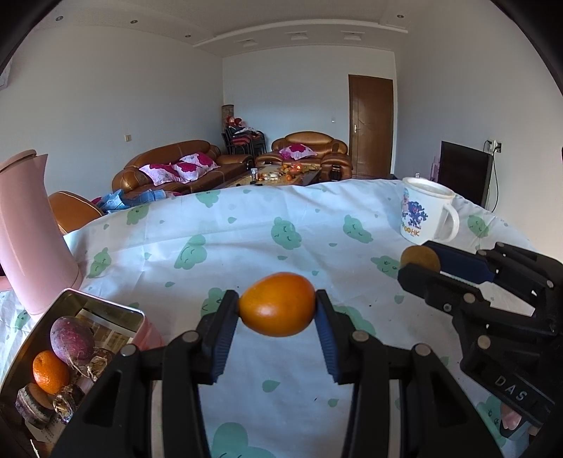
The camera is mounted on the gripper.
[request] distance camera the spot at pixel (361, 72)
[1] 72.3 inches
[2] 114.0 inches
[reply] 2
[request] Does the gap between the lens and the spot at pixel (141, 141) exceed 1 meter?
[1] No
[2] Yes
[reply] 2
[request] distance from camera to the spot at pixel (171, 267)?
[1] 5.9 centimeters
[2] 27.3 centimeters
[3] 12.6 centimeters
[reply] 2
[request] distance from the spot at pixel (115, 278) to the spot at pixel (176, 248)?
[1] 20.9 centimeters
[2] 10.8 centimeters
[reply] 2
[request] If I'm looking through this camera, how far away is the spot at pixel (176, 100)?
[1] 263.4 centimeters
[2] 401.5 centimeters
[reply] 1
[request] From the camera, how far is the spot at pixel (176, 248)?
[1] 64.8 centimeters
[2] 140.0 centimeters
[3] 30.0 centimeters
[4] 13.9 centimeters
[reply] 3
